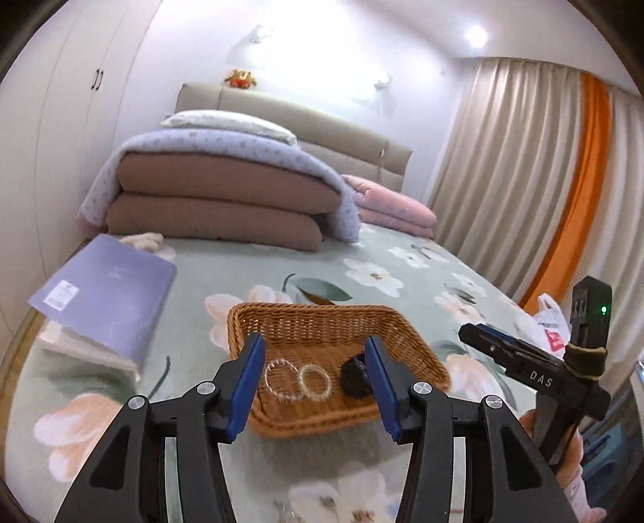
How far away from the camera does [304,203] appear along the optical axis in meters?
0.68

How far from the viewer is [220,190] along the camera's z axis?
21.74 inches

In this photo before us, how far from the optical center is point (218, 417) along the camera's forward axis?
68 mm

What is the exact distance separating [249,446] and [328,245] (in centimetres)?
68.8

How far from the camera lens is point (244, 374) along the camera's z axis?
0.09 m

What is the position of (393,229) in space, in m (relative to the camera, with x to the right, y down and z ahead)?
(0.467, -0.284, 1.458)

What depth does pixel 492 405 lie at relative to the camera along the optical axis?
0.200 feet

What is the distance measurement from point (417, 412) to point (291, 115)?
176.9 centimetres

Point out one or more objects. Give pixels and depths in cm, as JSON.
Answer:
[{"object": "purple book", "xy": [105, 288], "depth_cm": 26.4}, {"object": "brown wicker basket", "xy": [282, 318], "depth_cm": 34.6}]

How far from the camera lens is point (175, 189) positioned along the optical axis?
19.65 inches

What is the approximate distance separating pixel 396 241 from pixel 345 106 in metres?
1.27

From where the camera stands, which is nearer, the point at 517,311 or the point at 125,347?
the point at 125,347

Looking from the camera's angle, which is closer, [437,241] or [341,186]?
[341,186]

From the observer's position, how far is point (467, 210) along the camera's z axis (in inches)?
70.85

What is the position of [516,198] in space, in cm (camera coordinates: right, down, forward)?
(152.1, -59.1, 137.9)

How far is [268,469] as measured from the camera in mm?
192

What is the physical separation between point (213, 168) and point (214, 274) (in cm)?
26.0
